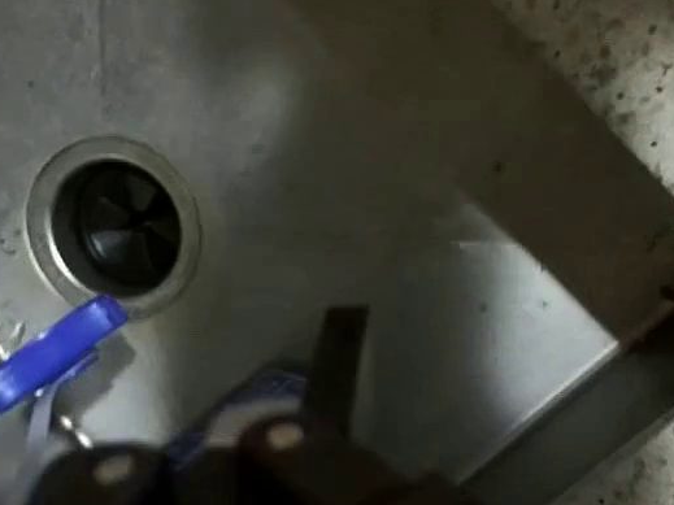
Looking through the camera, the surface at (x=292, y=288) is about 57.7 cm away.
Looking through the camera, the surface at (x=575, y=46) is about 35.1 cm away.
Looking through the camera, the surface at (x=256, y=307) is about 58.6 cm away.
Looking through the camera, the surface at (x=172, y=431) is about 61.5 cm away.
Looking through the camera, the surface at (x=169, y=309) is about 60.2 cm away.
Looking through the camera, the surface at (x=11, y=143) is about 60.7 cm away.
